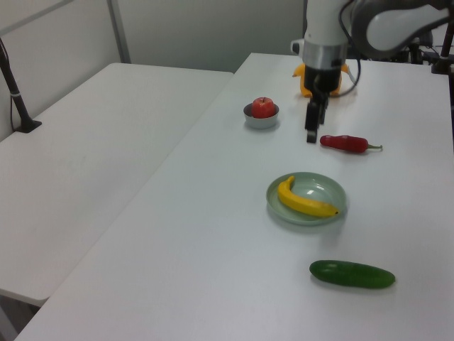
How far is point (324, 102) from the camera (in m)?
0.935
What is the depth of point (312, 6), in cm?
82.1
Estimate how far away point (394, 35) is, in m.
0.733
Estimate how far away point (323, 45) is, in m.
0.852
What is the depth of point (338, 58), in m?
0.864
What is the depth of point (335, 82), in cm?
90.5
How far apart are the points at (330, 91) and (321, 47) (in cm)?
10.0
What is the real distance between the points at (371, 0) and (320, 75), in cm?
17.9
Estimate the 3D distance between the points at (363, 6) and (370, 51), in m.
0.080
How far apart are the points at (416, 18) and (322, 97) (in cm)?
24.9
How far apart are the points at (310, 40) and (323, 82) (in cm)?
8.9
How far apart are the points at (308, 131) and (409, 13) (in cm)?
31.9
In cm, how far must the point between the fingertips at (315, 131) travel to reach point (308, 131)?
5.6
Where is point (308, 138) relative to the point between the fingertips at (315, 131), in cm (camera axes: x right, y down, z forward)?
-2.4, 2.0, -4.9
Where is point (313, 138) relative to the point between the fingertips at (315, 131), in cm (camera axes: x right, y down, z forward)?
-1.4, 1.9, -5.3
